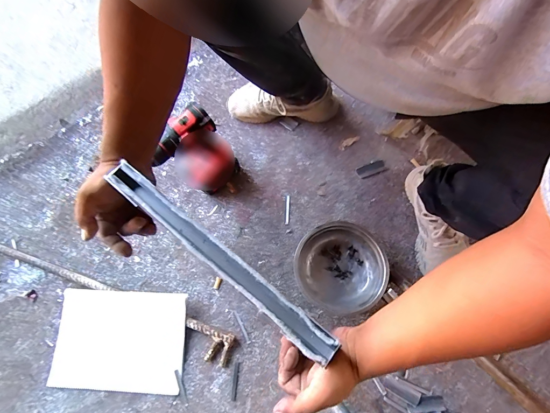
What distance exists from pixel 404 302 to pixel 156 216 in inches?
12.69

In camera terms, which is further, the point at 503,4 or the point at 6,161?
the point at 6,161

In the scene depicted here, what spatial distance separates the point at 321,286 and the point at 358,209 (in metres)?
0.212

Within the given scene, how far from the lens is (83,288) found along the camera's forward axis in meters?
0.741

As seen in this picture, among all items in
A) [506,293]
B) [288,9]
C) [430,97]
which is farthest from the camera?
[288,9]

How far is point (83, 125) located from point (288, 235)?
0.652 meters

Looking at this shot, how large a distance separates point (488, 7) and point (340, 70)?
0.213 m

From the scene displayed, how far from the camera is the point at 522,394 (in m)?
0.408

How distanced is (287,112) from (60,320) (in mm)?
753

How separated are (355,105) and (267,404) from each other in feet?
2.531

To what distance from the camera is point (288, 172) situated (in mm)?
798

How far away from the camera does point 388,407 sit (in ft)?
2.062

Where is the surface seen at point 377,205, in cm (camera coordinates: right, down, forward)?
(26.2, -0.2, 75.9)

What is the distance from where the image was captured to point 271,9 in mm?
589

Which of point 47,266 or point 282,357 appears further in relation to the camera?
point 47,266

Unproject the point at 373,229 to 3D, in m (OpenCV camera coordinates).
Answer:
(0.244, 0.058, 0.738)

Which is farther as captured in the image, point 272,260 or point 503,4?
point 272,260

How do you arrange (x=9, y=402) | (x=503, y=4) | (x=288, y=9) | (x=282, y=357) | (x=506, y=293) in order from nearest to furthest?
1. (x=503, y=4)
2. (x=506, y=293)
3. (x=282, y=357)
4. (x=288, y=9)
5. (x=9, y=402)

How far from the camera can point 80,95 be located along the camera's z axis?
2.880 feet

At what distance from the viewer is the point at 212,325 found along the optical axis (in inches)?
27.91

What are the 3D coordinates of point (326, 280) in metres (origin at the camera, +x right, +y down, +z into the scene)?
(0.124, 0.176, 0.713)

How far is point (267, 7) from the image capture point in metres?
0.583

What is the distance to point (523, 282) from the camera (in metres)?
0.259
